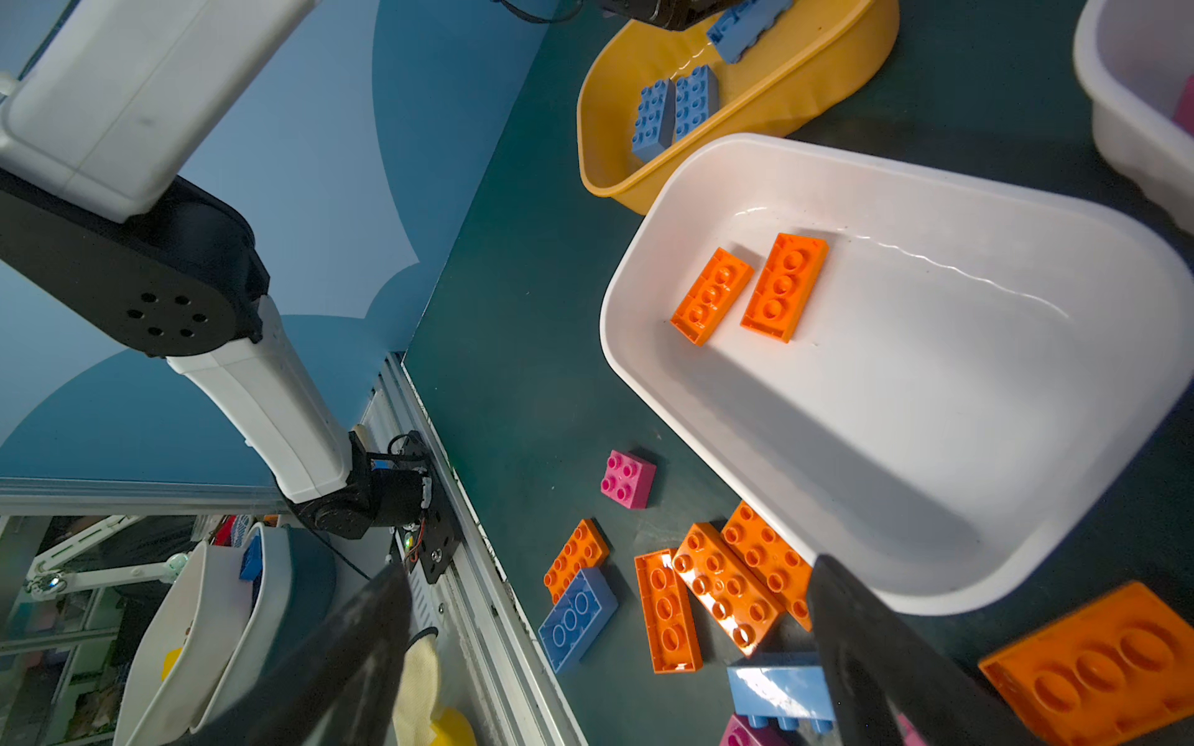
Prompt: Looking at the small pink brick near 627,480, how wide is it (cm)? Answer in a sentence.
Response: The breadth of the small pink brick near 627,480 is about 3.6 cm.

Prompt: Looking at the blue rectangular brick near 582,612, how wide is it (cm)? Answer in a sentence.
Response: The breadth of the blue rectangular brick near 582,612 is about 4.0 cm.

Prompt: Which has the lower depth value, the white tub near 980,371 or the yellow plastic tub near 823,50? Answer in a sentence.
Response: Between the white tub near 980,371 and the yellow plastic tub near 823,50, the one that comes first in depth is the white tub.

Prompt: Estimate the actual length of the blue rectangular brick near 582,612. [cm] Answer in a sentence.
Response: Physically, the blue rectangular brick near 582,612 is about 7.2 cm in length.

Prompt: I'd like the distance from the camera to the small pink brick near 627,480. [cm] Answer in a sentence.
Response: From the lens, the small pink brick near 627,480 is about 31.3 cm away.

Prompt: camera to the blue rectangular brick near 582,612 distance pls
[cm] Answer in a sentence.
Response: From the viewpoint of this photo, the blue rectangular brick near 582,612 is 30.6 cm away.

